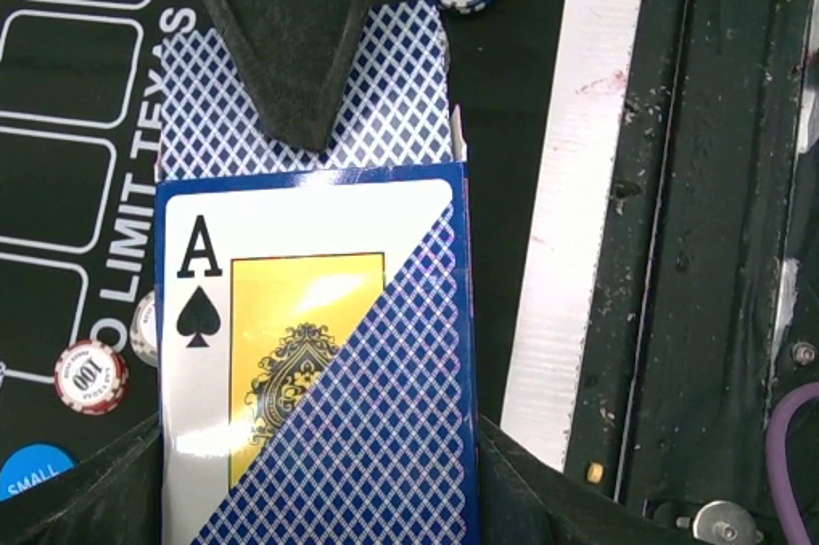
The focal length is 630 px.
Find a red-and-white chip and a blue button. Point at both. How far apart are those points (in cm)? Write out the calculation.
Red-and-white chip: pixel (90, 376), depth: about 35.4 cm
Blue button: pixel (36, 463), depth: about 35.7 cm
Offset across the image: about 6.0 cm
Depth offset = 35.7 - 35.4 = 0.3 cm
Straight-line distance = sqrt(offset across the image^2 + depth offset^2) = sqrt(6.0^2 + 0.3^2) = 6.0 cm
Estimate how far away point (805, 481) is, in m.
0.314
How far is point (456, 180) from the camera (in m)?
0.125
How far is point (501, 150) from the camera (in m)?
0.353
